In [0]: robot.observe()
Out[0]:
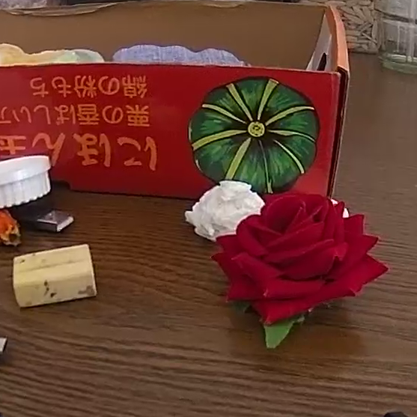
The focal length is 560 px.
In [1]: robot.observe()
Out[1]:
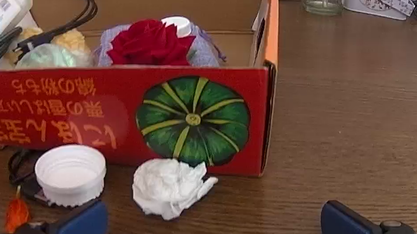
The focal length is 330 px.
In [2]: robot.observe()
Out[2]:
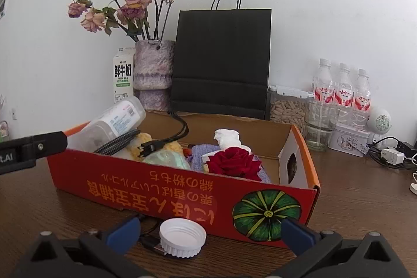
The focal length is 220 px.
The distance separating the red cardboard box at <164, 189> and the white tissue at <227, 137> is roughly 11.3 centimetres.
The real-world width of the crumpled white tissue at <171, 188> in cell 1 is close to 3.3 centimetres.
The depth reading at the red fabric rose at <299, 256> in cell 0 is 18.8 centimetres.
